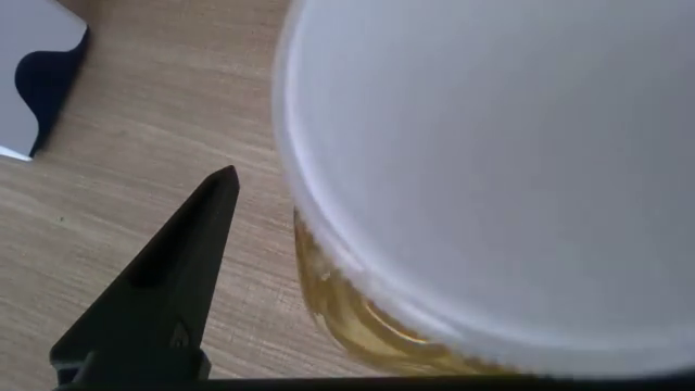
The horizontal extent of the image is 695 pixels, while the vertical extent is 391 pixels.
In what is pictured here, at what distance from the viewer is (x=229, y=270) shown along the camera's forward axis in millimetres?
206

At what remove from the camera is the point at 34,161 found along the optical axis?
0.25 m

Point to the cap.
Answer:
(500, 163)

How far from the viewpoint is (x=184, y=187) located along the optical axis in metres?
0.22
